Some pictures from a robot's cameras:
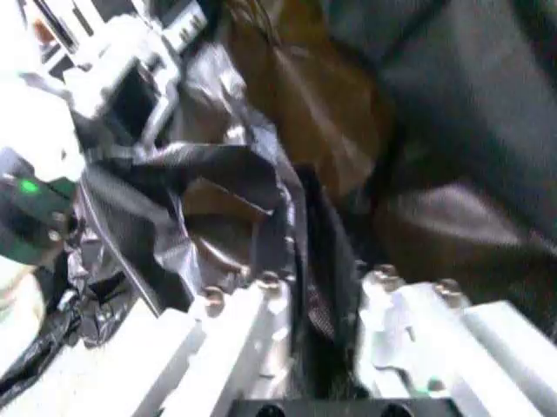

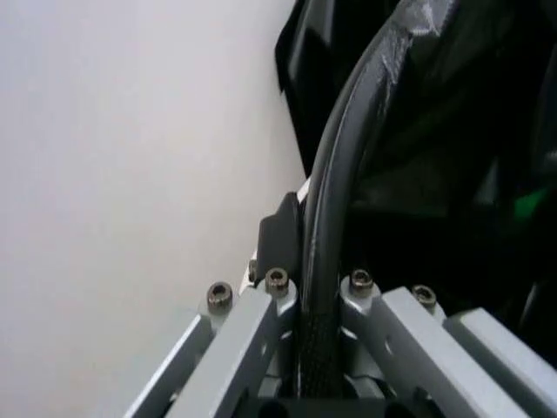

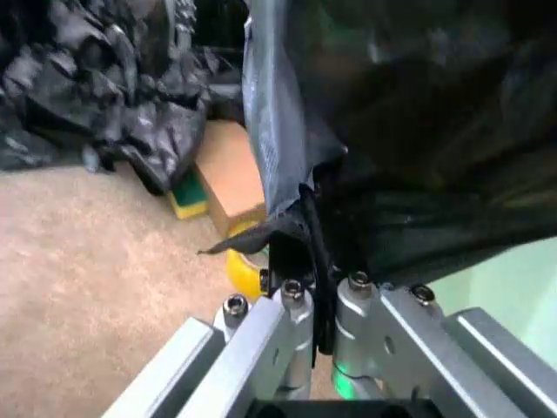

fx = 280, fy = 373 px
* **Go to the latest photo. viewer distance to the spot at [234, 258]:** 52 cm
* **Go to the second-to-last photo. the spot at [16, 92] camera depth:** 30 cm
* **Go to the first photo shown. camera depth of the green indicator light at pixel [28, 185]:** 16 cm
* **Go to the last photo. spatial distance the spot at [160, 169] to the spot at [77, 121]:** 20 cm
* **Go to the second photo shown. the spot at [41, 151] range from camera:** 32 cm
